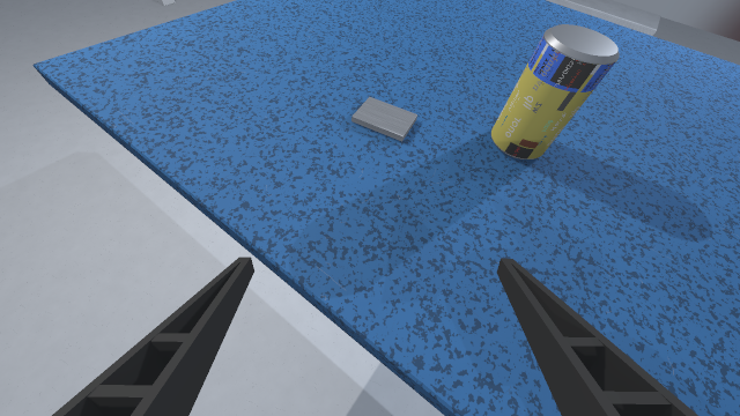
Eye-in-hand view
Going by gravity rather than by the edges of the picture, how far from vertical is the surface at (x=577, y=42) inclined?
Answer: 90°
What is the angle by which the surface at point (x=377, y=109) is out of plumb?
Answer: 90°
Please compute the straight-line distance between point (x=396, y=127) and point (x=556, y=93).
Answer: 16.0 centimeters
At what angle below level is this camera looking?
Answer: 54°
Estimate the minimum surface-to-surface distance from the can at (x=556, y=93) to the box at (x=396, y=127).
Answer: 9.3 centimeters
